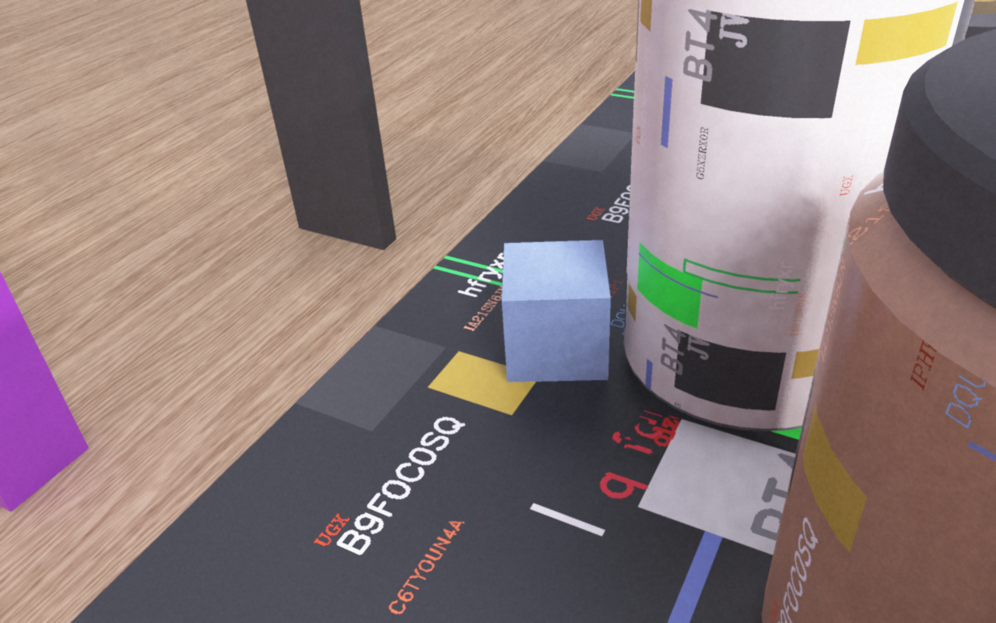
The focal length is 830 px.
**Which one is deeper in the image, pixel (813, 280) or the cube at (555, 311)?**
The cube at (555, 311)

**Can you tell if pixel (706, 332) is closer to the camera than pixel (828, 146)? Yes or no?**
No

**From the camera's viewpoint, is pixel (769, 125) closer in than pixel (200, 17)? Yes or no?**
Yes

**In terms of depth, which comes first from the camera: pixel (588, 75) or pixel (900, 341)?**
Pixel (900, 341)

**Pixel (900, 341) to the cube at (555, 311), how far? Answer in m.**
0.124 m

